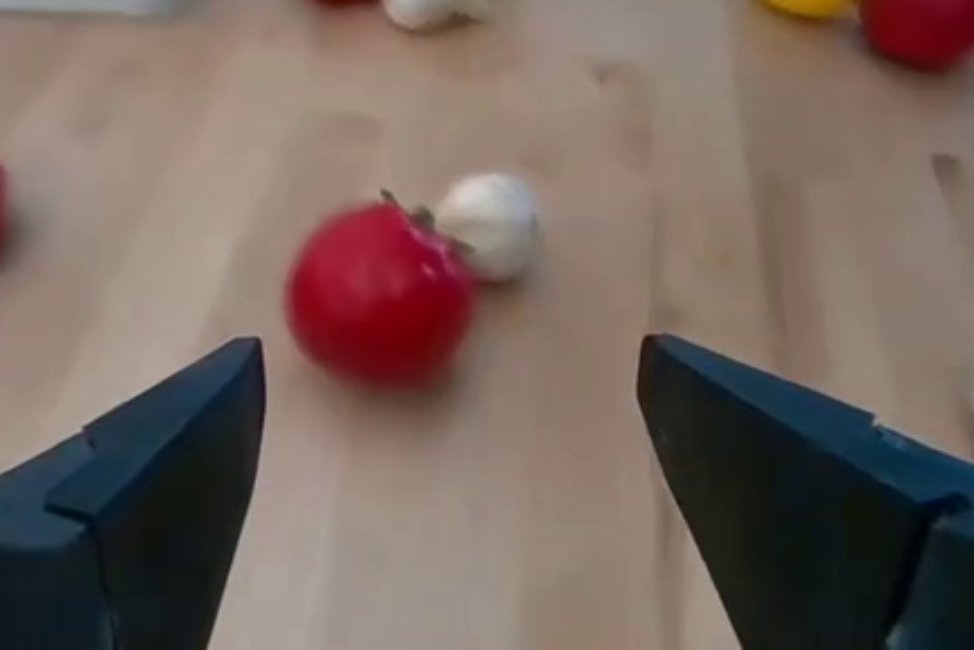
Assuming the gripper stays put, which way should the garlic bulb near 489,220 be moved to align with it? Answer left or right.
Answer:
Left
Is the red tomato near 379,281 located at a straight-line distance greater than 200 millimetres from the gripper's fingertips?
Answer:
No
